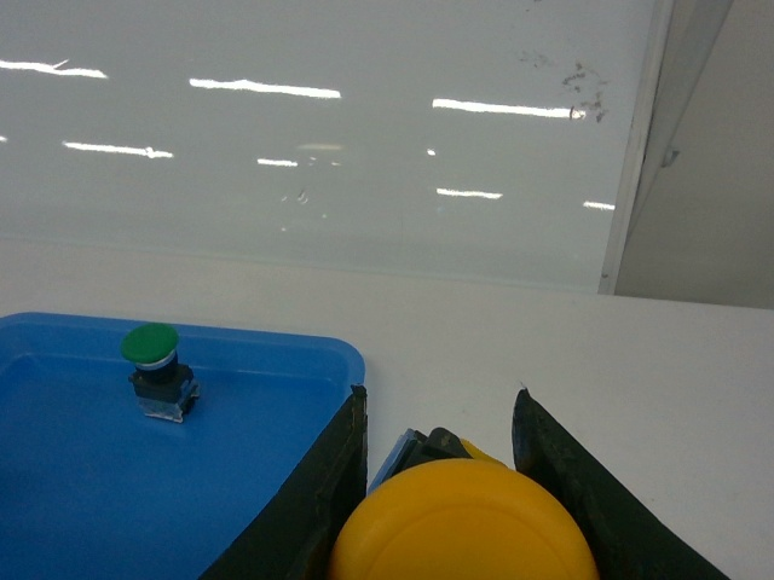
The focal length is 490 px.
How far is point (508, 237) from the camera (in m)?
0.560
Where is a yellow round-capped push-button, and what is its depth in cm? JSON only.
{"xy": [450, 518], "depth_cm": 6.5}
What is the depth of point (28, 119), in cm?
53.5
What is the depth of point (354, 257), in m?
0.570
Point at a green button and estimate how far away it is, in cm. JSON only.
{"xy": [149, 343], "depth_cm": 33.9}
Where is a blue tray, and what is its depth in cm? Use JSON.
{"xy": [114, 492], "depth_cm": 33.3}
